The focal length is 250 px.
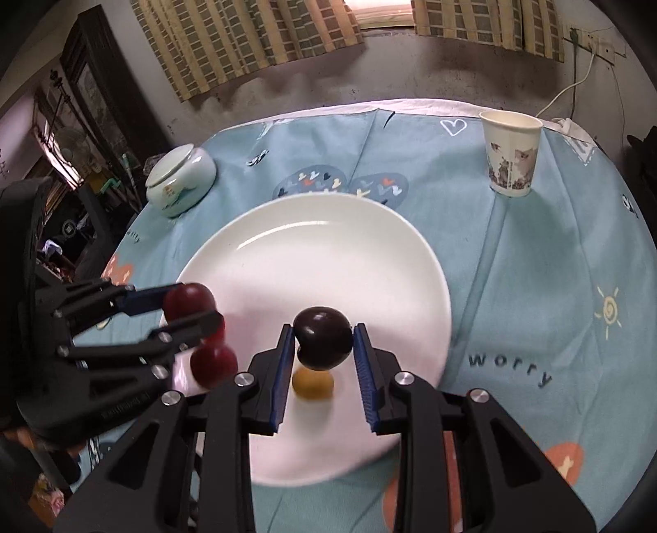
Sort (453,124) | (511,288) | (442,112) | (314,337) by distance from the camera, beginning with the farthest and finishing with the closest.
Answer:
(442,112), (453,124), (511,288), (314,337)

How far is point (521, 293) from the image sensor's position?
158mm

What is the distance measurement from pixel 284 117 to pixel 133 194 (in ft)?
5.015

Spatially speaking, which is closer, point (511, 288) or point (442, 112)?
point (511, 288)

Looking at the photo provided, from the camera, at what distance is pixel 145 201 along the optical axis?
4.445ft

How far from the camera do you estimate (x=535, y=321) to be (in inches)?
5.58

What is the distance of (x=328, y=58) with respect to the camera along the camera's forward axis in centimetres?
67.6

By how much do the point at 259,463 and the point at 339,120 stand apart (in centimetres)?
47.1

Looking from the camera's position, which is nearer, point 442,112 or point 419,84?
point 442,112

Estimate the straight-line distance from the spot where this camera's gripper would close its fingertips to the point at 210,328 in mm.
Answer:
77

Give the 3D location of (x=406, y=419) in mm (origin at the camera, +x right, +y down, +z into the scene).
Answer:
(24, 45, 62)

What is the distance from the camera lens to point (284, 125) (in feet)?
1.442

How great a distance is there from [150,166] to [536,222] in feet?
4.256

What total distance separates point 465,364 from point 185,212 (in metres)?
0.433

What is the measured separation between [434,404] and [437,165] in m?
0.276

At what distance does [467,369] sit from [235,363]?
0.172 meters

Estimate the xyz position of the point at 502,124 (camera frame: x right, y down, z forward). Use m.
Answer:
(0.161, -0.130, 0.158)

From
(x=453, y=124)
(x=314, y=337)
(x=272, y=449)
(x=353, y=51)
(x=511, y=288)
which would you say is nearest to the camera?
(x=314, y=337)

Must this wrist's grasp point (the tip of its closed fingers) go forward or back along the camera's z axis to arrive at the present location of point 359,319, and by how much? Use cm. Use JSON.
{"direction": "forward", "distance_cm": 6.0}

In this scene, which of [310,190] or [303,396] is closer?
[303,396]

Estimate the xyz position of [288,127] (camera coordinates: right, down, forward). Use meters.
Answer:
(-0.072, -0.272, 0.431)

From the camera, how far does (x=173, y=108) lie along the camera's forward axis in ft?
3.326

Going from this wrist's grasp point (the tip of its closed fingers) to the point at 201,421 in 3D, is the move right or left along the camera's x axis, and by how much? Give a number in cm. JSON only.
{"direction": "left", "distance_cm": 3.9}

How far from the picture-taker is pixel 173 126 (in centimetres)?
113.6

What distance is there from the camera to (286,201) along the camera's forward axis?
255mm

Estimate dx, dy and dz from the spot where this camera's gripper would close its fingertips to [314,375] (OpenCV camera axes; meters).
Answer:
(-0.008, 0.032, 0.022)

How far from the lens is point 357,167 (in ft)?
0.987
